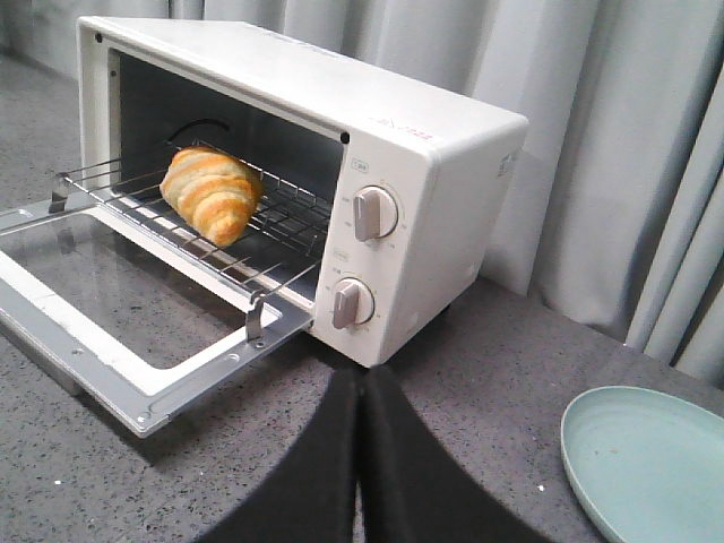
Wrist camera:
* **oven position in the image:** (430, 203)
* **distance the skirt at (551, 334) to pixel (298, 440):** Not in this picture.
